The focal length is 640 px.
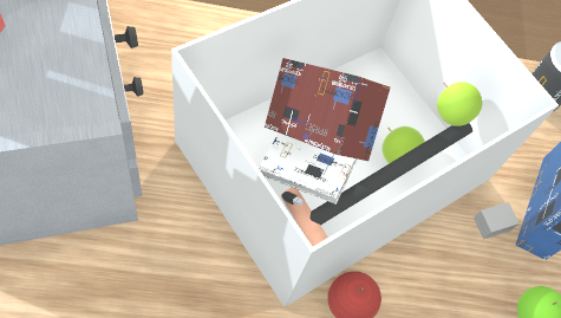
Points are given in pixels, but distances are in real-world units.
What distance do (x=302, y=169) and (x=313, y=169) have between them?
0.60 inches

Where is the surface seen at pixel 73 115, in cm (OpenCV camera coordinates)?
(-22.0, -4.6, 70.4)

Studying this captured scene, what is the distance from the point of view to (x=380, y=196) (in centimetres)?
97.1

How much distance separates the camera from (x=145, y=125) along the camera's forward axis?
3.217ft

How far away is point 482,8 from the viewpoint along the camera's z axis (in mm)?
2073

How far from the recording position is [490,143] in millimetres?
779

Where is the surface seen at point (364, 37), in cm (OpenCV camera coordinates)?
(13.6, -19.7, 104.2)

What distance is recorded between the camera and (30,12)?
29.91 inches

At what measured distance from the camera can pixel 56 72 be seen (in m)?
0.726

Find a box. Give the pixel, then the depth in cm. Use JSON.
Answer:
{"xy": [327, 109], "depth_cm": 81.1}

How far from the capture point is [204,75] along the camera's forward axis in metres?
0.862

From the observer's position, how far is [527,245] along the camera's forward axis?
0.948 m

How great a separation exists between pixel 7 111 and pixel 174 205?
0.948 feet

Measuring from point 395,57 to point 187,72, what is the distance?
44.4 centimetres
